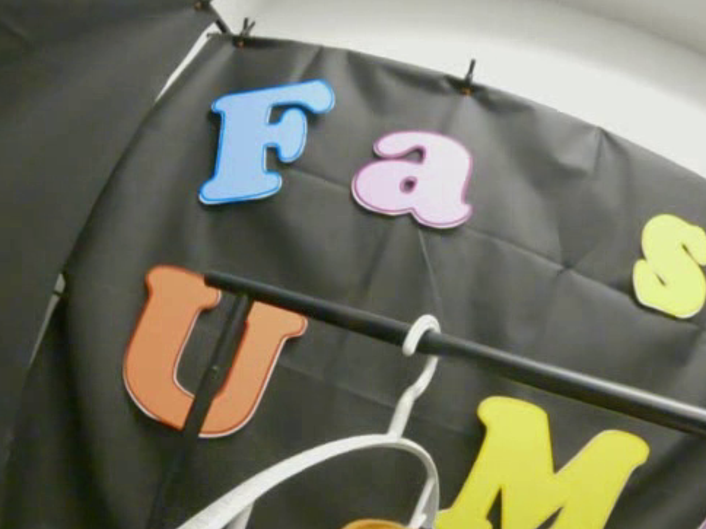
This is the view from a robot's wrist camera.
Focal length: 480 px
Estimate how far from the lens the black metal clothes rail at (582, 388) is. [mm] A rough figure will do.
~221 millimetres.
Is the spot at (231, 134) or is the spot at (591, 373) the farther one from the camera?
The spot at (231, 134).
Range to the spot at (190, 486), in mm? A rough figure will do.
~644 millimetres.
